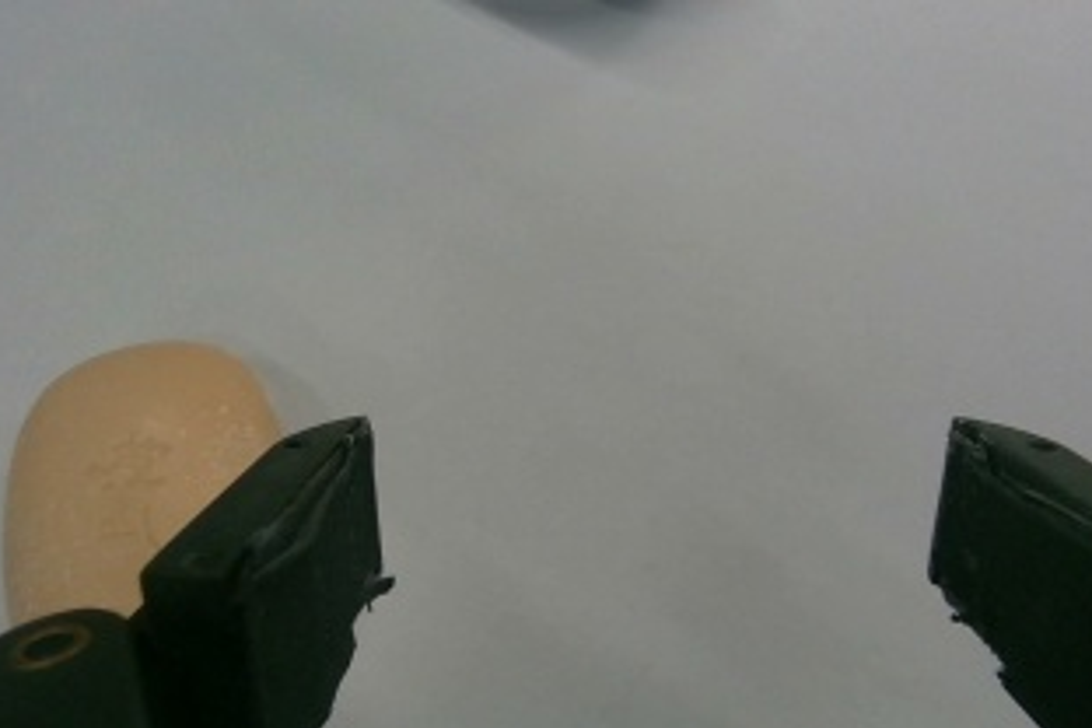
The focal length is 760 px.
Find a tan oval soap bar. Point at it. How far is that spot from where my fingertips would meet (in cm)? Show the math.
Where the fingertips would meet: pixel (650, 463), depth ≈ 11.2 cm
Tan oval soap bar: pixel (145, 428), depth ≈ 16.4 cm
Ahead = object depth - fingertip depth = 16.4 - 11.2 = 5.2 cm
Right of the fingertips ≈ -10.5 cm
Down from the fingertips ≈ -0.4 cm
Total distance = sqrt(ahead^2 + right^2 + down^2) = sqrt(5.2^2 + (-10.5)^2 + (-0.4)^2) = 11.7 cm
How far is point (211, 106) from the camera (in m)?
0.24
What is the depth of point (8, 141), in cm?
22.9
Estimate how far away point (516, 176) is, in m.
0.24
